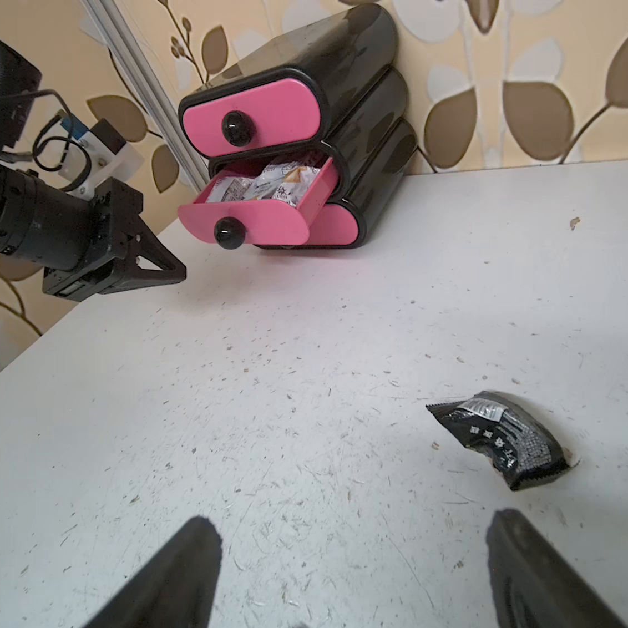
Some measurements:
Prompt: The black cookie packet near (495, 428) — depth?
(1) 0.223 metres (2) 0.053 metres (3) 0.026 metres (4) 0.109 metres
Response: 1

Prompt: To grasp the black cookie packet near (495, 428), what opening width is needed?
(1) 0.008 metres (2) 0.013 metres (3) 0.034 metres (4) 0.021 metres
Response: 3

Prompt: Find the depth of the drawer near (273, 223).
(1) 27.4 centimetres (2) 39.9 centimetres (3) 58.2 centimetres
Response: 2

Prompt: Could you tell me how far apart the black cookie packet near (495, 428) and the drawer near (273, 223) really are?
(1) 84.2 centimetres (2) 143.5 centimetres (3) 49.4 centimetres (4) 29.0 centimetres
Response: 4

